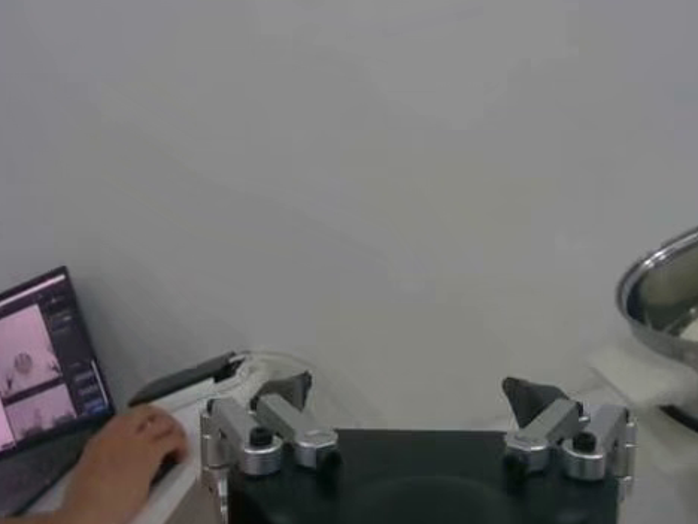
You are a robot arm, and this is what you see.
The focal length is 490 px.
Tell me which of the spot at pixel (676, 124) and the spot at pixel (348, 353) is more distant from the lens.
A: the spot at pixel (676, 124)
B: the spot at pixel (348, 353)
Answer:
B: the spot at pixel (348, 353)
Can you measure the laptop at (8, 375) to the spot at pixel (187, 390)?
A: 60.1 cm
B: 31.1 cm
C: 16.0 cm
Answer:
B: 31.1 cm
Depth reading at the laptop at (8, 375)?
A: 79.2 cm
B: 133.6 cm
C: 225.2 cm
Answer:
A: 79.2 cm
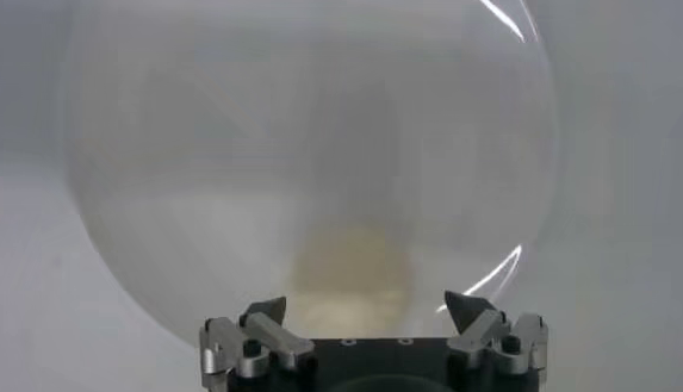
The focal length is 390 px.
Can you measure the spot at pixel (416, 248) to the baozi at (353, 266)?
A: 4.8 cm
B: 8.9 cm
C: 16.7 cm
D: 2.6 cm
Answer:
A: 4.8 cm
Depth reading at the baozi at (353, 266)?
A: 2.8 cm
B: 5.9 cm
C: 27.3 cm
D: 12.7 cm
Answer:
C: 27.3 cm
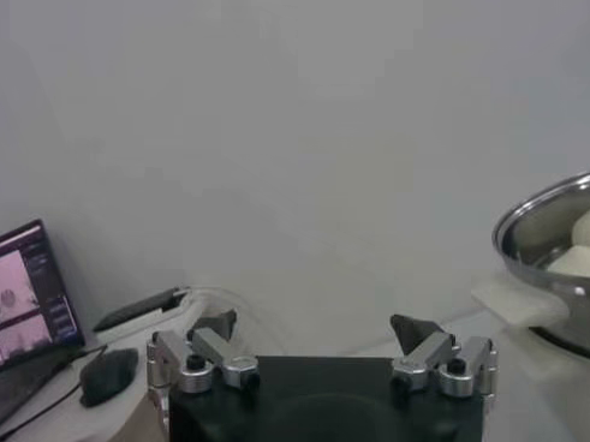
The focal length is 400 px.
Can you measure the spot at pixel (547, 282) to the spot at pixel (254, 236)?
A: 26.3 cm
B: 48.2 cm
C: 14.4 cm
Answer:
B: 48.2 cm
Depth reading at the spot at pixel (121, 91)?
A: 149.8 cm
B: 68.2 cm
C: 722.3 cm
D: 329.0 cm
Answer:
B: 68.2 cm
